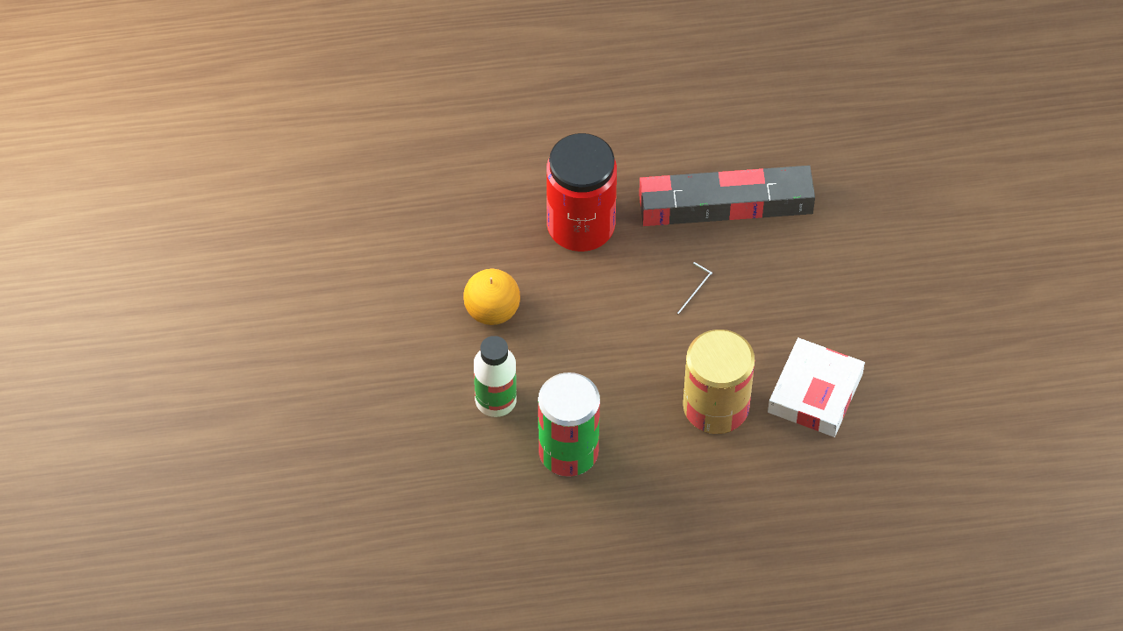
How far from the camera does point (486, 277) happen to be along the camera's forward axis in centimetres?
338.0

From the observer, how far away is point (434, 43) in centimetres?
362.0

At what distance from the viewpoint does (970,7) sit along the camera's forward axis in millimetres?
3649

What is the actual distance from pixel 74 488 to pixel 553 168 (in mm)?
635

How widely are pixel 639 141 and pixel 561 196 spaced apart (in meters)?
0.206

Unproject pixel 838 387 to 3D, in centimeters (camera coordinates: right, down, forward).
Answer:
(30.7, 8.0, 334.1)

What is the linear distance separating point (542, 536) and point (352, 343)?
1.070 ft

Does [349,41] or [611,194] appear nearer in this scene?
[611,194]

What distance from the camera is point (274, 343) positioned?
340.2 cm

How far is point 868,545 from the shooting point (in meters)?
3.271

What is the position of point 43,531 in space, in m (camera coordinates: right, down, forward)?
(-0.563, 0.235, 3.278)

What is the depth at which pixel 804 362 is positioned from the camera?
11.015 feet

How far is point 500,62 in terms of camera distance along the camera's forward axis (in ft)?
11.828

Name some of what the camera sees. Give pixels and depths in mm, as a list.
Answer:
- bottle (495, 378): 3283 mm
- box (816, 387): 3341 mm

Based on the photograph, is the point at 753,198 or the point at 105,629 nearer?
the point at 105,629

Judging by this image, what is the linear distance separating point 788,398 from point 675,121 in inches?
16.15

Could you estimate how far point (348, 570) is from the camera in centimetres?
325.4
